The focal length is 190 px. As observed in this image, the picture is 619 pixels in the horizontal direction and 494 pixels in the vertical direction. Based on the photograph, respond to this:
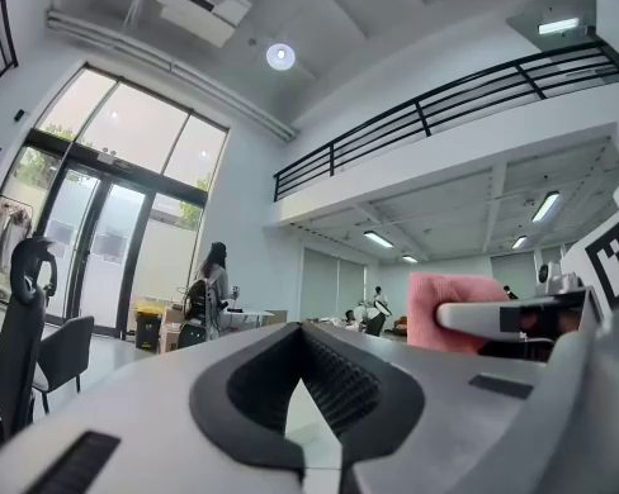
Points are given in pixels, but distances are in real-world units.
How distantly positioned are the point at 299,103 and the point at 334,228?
324.9 centimetres

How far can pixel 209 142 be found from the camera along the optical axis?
3.431 metres

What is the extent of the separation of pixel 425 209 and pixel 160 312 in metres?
4.642

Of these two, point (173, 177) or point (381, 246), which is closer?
point (173, 177)

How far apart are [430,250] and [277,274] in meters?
4.703

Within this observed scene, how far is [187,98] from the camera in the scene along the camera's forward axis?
275.6cm

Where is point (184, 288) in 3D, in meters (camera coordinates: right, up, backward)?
(-2.103, -0.735, -2.880)

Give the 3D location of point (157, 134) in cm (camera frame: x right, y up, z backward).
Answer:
(-283.1, 206.7, -262.9)

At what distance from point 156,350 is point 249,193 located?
3226 millimetres

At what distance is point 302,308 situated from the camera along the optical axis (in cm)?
451.9

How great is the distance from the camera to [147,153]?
2.511 m

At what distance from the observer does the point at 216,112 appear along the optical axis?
321.4 centimetres

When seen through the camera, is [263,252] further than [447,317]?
Yes

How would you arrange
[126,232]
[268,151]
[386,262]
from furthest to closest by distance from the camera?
[386,262]
[268,151]
[126,232]

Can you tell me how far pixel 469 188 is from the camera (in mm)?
2308

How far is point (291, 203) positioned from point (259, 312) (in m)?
2.009

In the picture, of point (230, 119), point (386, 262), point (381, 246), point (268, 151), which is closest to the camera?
point (230, 119)

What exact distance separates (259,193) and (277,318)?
2.693 metres

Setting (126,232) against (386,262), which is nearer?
(126,232)

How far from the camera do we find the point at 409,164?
6.631 ft

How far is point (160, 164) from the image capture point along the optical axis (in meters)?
2.691

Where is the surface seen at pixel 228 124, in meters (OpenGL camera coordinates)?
(-1.782, 2.719, -3.568)

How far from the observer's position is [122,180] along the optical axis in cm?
219.9
